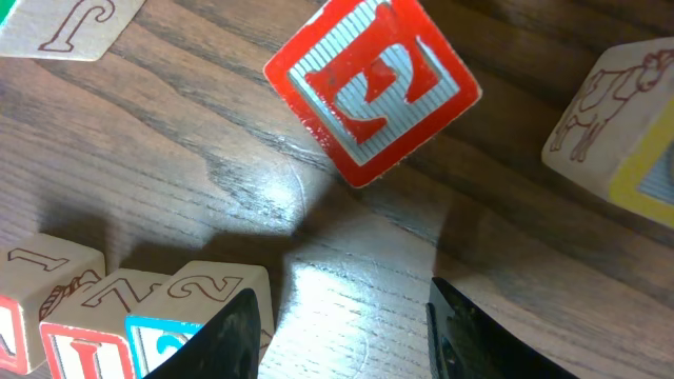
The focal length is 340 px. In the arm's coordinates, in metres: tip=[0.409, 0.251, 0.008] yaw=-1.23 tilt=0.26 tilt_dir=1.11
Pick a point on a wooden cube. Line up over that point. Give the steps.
Wooden cube: at (609, 146)
Where the gripper would land: (342, 285)
Error right in the picture ~ 0.053 m
Error up in the picture ~ 0.049 m
Picture right, in the arm's axes = (cos(yaw), sin(yaw)) = (cos(-1.23), sin(-1.23)) = (0.334, -0.942)
Picture up, in the arm's axes = (-sin(yaw), cos(yaw)) = (0.942, 0.334)
Move = error right * picture right + error up * picture up = 0.053 * (0.334, -0.942) + 0.049 * (0.942, 0.334) = (0.064, -0.034) m
Goal = tip + move = (0.409, 0.251) + (0.064, -0.034) = (0.473, 0.217) m
Distance to move = sqrt(0.064**2 + (-0.034)**2) = 0.072 m
Lined up already (within 0.02 m)? 0.072 >= 0.02, so no
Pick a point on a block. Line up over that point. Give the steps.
Block: at (53, 267)
Where the gripper would land: (342, 285)
Error right in the picture ~ -0.093 m
Error up in the picture ~ 0.004 m
Picture right, in the arm's axes = (cos(yaw), sin(yaw)) = (cos(-1.23), sin(-1.23)) = (0.334, -0.942)
Picture up, in the arm's axes = (-sin(yaw), cos(yaw)) = (0.942, 0.334)
Move = error right * picture right + error up * picture up = -0.093 * (0.334, -0.942) + 0.004 * (0.942, 0.334) = (-0.027, 0.089) m
Goal = tip + move = (0.409, 0.251) + (-0.027, 0.089) = (0.382, 0.340) m
Distance to move = sqrt((-0.027)**2 + 0.089**2) = 0.093 m
Lined up already (within 0.02 m)? 0.093 >= 0.02, so no
